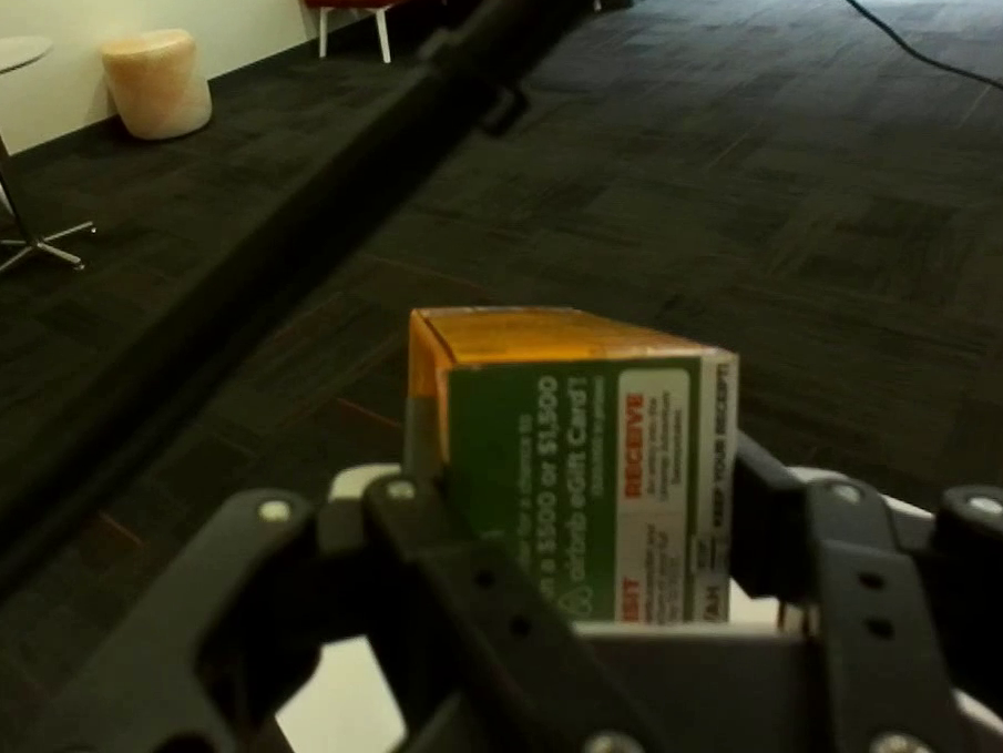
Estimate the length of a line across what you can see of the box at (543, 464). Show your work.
True size ≈ 5.5 cm
Edge pixels: (405, 458), (733, 473)
Apparent size = √((733 - 405)² + (473 - 458)²) = 328 px
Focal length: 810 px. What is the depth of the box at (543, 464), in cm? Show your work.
Depth = focal length × true size / apparent size = 810 × 5.5 / 328 = 13.6 cm
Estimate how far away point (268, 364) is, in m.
2.282
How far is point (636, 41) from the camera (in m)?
4.446
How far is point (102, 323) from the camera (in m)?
2.636
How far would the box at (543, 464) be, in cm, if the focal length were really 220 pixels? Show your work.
Depth = focal length × true size / apparent size = 220 × 5.5 / 328 = 3.7 cm
